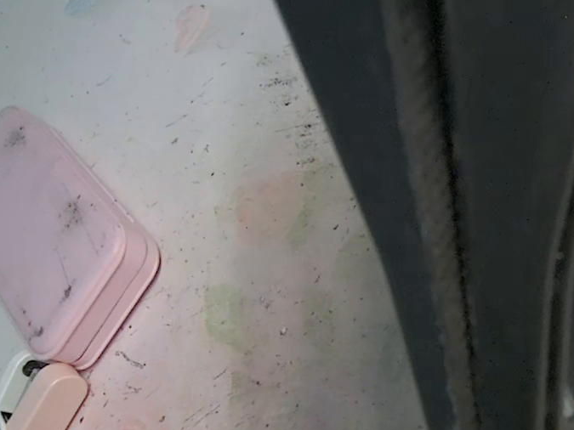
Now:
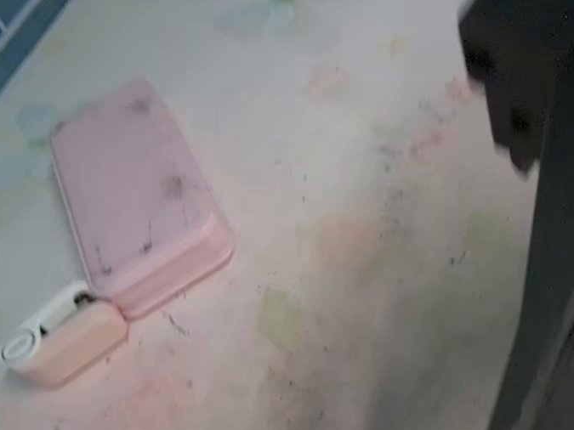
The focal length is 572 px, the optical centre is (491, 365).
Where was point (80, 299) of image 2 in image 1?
[29, 369]
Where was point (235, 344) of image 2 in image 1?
[192, 360]
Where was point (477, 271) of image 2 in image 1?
hidden
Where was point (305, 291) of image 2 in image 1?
[244, 277]
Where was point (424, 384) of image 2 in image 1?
[393, 336]
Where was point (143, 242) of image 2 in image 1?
[62, 288]
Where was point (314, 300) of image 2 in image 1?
[255, 284]
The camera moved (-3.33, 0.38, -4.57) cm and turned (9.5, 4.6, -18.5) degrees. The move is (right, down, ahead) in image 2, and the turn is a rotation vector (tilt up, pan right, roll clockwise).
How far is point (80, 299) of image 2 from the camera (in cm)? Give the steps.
In image 1: (29, 369)
Lens distortion: small
With the camera's turn undone = (29, 369) rotated by (-9.5, -4.6, 18.5) degrees = (-39, 301)
Parallax in x = -39 − 80 = -119 px
Pixels from centre = -39 − 491 = -530 px
Depth = (focal length × move right − pixels from centre × move ahead) / parallax = (572 × (-3.33) − (-530) × (-4.57)) / (-119) = (-1904.76 − 2422.1) / (-119) = -4326.86 / (-119) = 36.4 cm
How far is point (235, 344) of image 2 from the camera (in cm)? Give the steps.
In image 1: (192, 360)
Lens distortion: small
With the camera's turn undone = (192, 360) rotated by (-9.5, -4.6, 18.5) degrees = (135, 349)
Parallax in x = 135 − 235 = -100 px
Pixels from centre = 135 − 491 = -356 px
Depth = (focal length × move right − pixels from centre × move ahead) / parallax = (572 × (-3.33) − (-356) × (-4.57)) / (-100) = (-1904.76 − 1626.92) / (-100) = -3531.68 / (-100) = 35.3 cm
